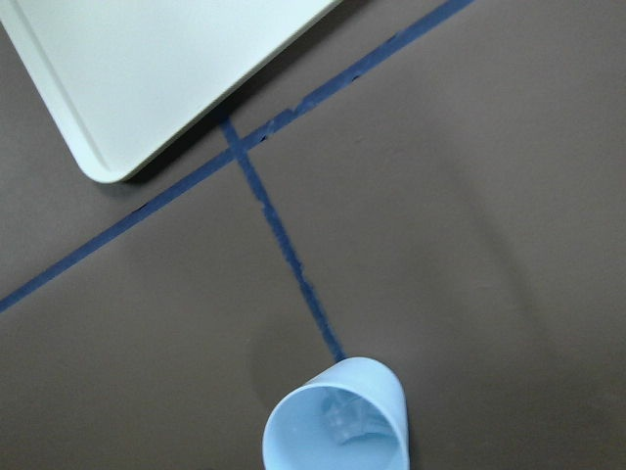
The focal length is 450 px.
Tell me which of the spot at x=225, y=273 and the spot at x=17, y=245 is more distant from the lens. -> the spot at x=17, y=245
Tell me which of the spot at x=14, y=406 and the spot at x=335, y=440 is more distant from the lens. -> the spot at x=14, y=406
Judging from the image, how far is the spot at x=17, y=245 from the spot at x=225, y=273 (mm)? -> 206 millimeters
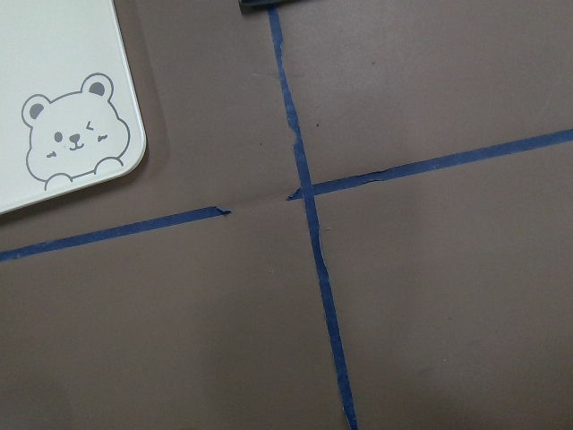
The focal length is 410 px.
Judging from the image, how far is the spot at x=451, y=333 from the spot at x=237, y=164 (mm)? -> 239 millimeters
